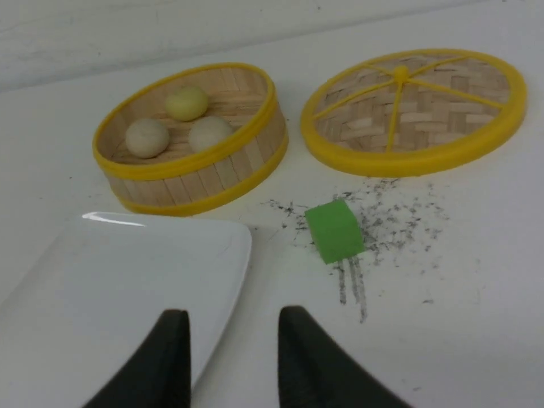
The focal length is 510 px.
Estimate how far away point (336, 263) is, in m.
0.399
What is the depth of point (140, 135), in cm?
55.4
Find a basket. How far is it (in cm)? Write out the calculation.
Position in the image: (188, 182)
Opposite edges: (105, 176), (280, 108)
Apparent span = √((280 - 105)² + (176 - 108)²) = 188 px
Real span ≈ 18.3 cm
Depth = focal length × real span / apparent span = 510 × 18.3 / 188 = 49.6 cm
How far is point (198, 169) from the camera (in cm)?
46.5
